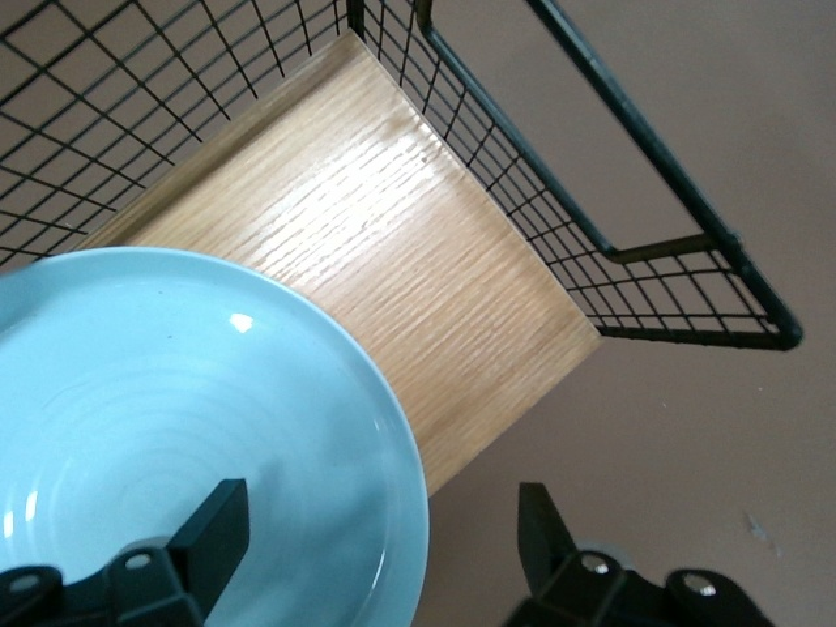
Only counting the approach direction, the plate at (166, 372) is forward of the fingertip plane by 1.6 centimetres.
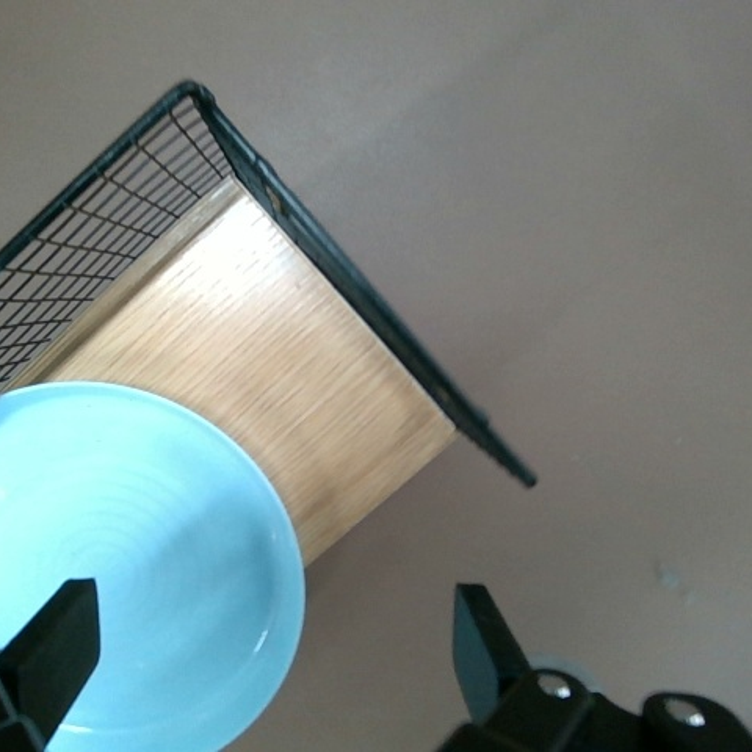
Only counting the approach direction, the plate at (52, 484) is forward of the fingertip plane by 10.4 centimetres.
